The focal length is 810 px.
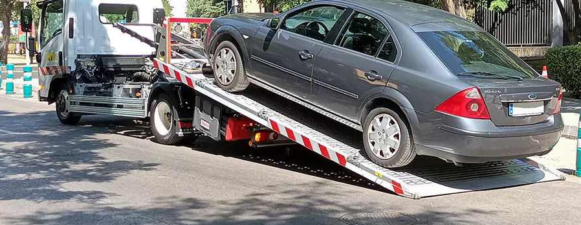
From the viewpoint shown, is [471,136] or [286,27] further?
[286,27]

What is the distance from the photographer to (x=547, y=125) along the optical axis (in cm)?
785

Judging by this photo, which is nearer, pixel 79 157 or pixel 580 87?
pixel 79 157

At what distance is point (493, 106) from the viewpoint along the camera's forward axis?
741 cm

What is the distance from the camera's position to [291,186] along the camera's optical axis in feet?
26.6

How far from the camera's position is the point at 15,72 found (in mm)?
30854

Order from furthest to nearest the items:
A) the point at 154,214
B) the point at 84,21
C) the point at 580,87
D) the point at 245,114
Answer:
the point at 580,87, the point at 84,21, the point at 245,114, the point at 154,214

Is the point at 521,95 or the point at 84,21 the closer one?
the point at 521,95

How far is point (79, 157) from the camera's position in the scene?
975 centimetres

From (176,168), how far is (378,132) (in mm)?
2470

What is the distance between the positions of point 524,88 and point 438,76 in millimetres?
828

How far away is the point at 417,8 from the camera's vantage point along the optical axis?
883cm

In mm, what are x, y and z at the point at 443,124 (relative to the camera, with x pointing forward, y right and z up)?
(7385, 1389, -105)

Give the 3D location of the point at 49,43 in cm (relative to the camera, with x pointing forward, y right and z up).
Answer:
(1379, -415, 118)

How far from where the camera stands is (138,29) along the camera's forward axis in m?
13.3

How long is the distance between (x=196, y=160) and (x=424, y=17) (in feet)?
10.6

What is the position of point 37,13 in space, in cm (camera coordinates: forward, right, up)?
(4166, -1318, 512)

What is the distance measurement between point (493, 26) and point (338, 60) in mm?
15745

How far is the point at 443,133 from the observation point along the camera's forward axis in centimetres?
740

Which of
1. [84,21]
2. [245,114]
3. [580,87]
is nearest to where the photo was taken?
[245,114]

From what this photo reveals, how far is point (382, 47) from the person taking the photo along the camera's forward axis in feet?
26.5

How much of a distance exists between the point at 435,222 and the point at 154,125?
18.0ft

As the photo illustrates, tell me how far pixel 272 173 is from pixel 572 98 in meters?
8.98
